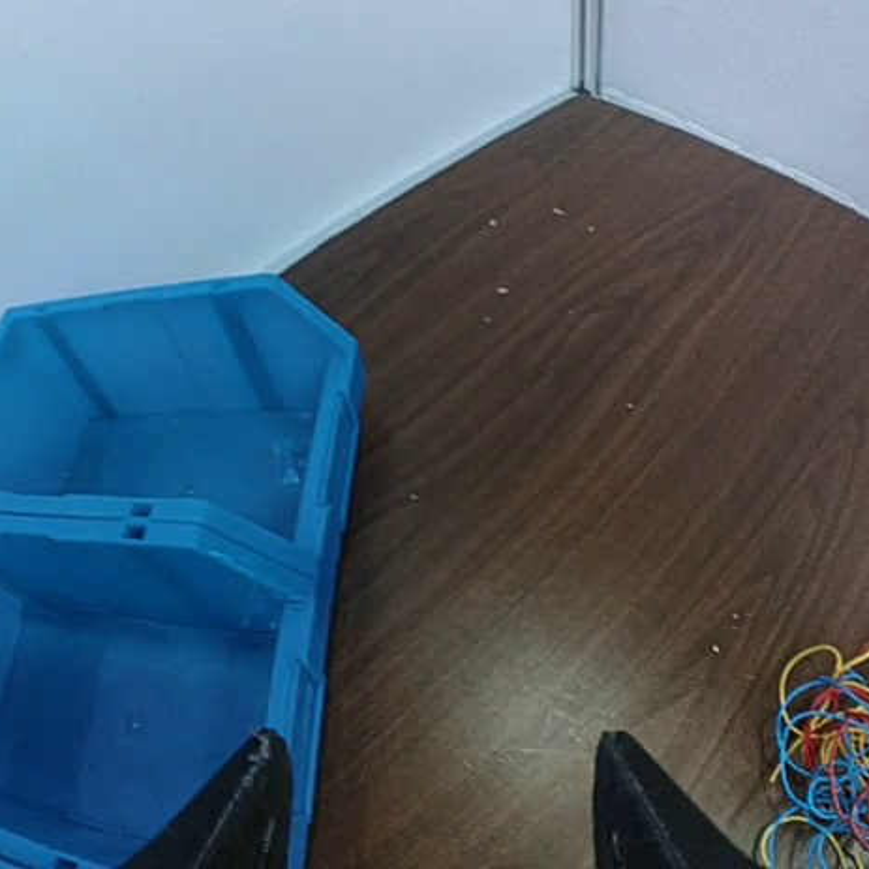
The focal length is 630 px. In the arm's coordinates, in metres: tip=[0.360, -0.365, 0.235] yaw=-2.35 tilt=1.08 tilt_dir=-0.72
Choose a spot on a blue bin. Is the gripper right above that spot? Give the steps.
Blue bin: pixel (199, 404)
Where the gripper would land: (491, 823)
Gap right in the image ≈ -0.189 m
Gap up in the image ≈ 0.254 m
Image right, in the arm's axes = (cos(yaw), sin(yaw)) = (cos(-2.35), sin(-2.35)) = (-0.703, -0.711)
Image up, in the arm's axes = (-sin(yaw), cos(yaw)) = (0.711, -0.703)
Move = gap right * image right + gap up * image up = -0.189 * (-0.703, -0.711) + 0.254 * (0.711, -0.703) = (0.313, -0.044) m
Target = tip + move = (0.360, -0.365) + (0.313, -0.044) = (0.673, -0.409) m
Length of the move = sqrt(0.313^2 + (-0.044)^2) = 0.316 m
Lined up (within 0.02 m)? 0.316 >= 0.02, so no
